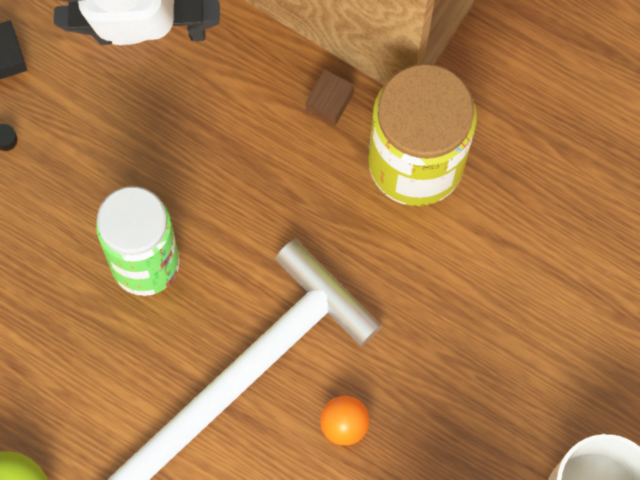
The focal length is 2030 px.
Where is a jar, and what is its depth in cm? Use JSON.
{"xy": [421, 134], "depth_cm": 169.9}
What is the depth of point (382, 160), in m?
1.758
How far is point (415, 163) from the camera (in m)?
1.713
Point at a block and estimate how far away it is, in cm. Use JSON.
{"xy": [329, 97], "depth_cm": 184.1}
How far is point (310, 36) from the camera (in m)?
1.872
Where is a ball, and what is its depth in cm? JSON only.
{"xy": [344, 420], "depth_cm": 174.9}
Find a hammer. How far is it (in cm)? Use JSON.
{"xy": [258, 357], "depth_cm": 178.0}
